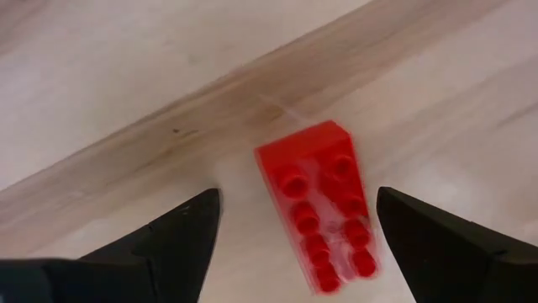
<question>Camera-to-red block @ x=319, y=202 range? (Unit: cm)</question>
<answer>9.6</answer>
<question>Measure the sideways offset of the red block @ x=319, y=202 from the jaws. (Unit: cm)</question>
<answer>right by 0.7</answer>
